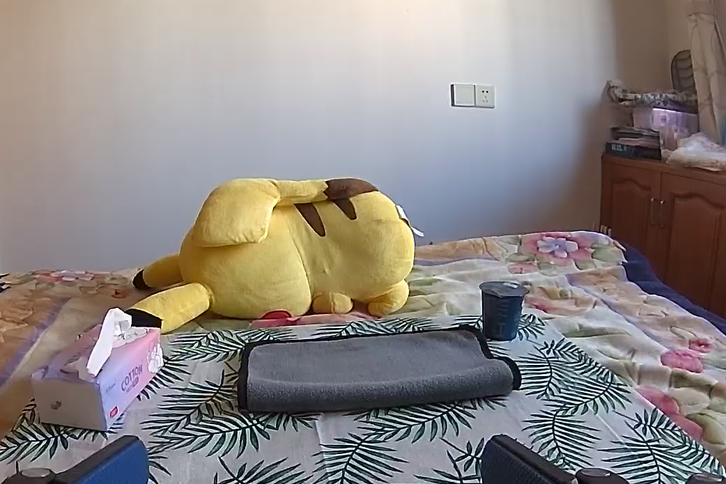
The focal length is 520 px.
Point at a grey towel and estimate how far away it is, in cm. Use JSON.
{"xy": [423, 367], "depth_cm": 57.5}
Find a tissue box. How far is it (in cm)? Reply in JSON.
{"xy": [75, 402], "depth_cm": 47.0}
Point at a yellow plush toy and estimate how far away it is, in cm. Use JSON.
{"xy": [296, 248], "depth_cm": 82.3}
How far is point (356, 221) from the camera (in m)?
0.827
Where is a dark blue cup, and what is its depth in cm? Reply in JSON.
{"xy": [501, 298], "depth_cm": 65.0}
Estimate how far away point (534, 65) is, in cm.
169.6
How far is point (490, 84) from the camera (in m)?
1.717
